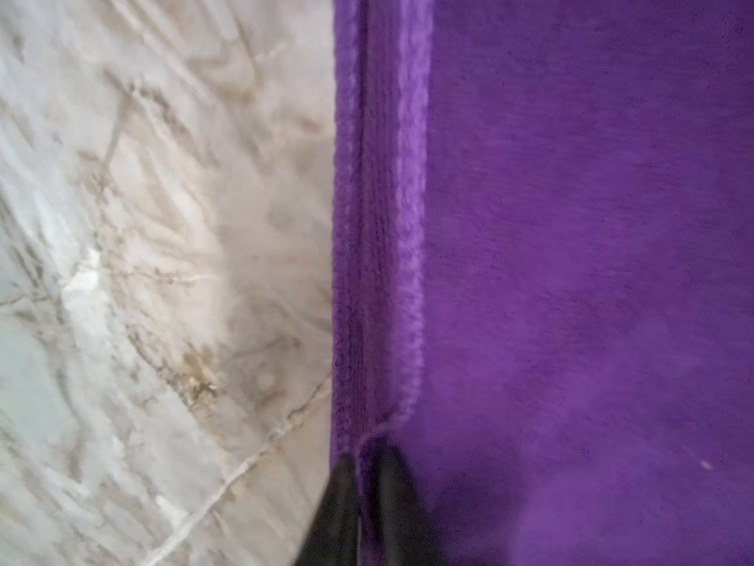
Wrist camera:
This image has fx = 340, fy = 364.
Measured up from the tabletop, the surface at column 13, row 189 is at 0.0 cm.
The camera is 8.2 cm above the tabletop.
